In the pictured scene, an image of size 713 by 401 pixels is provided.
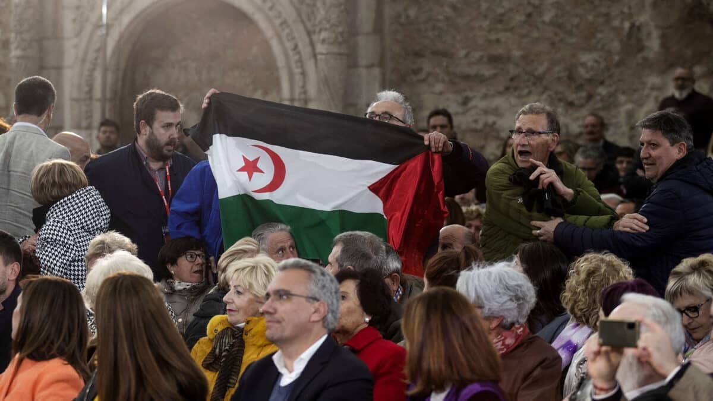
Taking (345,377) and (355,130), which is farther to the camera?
(355,130)

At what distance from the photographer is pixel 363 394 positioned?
281 inches

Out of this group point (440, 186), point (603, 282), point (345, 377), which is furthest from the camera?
point (440, 186)

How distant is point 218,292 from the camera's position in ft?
32.2

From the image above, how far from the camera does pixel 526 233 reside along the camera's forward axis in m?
10.7

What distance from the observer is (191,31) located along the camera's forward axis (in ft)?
68.5

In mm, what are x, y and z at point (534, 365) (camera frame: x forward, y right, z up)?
(7787, 698, -646)

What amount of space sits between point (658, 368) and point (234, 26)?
1525cm

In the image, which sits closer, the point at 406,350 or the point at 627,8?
the point at 406,350

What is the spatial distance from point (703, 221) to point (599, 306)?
6.31 feet

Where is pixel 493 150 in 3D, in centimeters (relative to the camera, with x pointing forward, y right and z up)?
(2005, 138, 51)

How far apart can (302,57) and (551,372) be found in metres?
12.0

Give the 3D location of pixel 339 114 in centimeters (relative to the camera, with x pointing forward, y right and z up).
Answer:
(1195, -10, 52)

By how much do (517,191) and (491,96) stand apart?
370 inches

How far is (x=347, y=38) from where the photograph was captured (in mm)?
19422

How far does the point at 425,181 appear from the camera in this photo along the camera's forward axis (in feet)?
38.0

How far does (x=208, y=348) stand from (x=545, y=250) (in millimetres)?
1697

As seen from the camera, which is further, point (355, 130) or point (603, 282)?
point (355, 130)

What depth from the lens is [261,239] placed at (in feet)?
36.4

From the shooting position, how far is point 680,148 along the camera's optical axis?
10081mm

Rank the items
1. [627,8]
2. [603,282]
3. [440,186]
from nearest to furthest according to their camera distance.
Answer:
[603,282]
[440,186]
[627,8]

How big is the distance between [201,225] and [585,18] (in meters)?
8.53

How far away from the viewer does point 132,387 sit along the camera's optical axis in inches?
276
